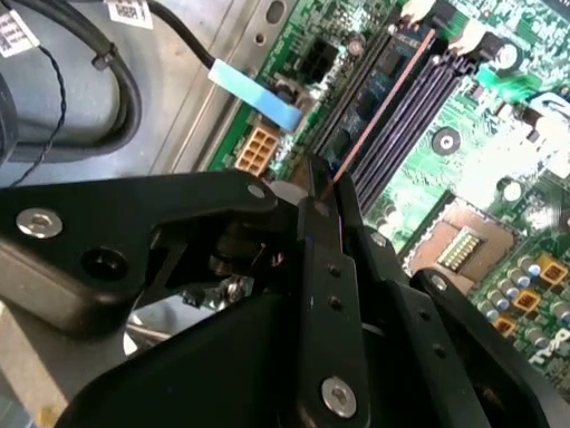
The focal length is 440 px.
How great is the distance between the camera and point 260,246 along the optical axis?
0.371 ft

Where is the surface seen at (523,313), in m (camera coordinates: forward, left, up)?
(0.218, -0.120, -0.050)

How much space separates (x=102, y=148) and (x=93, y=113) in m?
0.01

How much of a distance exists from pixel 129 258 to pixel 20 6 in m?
0.14

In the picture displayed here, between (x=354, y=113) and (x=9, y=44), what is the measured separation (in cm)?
13.3

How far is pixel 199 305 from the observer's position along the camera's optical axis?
0.21 meters

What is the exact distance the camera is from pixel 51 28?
0.17m

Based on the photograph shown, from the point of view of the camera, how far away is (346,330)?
0.08 meters

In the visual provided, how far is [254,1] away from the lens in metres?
0.17

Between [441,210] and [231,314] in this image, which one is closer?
[231,314]

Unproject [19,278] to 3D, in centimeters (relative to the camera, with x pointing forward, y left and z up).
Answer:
(6.5, 3.8, -0.9)

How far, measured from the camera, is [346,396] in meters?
0.06

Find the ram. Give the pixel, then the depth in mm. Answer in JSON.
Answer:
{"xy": [382, 105], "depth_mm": 167}

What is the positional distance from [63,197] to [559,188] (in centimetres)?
19.6

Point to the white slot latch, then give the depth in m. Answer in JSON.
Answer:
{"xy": [422, 3], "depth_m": 0.140}

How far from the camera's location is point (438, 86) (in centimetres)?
16.3

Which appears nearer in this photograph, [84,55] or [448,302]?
[448,302]

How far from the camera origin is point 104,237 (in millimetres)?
74

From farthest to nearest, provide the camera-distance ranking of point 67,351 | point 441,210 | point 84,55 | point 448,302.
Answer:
1. point 441,210
2. point 84,55
3. point 448,302
4. point 67,351
